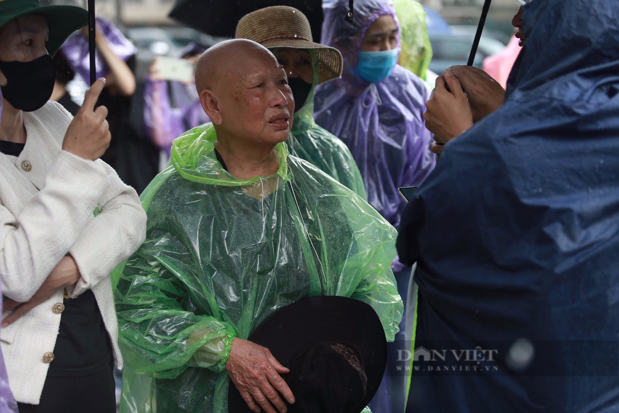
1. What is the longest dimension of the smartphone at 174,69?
~0.16 m
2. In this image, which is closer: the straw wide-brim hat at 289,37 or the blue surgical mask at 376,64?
the straw wide-brim hat
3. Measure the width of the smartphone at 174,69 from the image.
~0.09 m
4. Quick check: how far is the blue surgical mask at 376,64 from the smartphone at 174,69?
~1.16 m
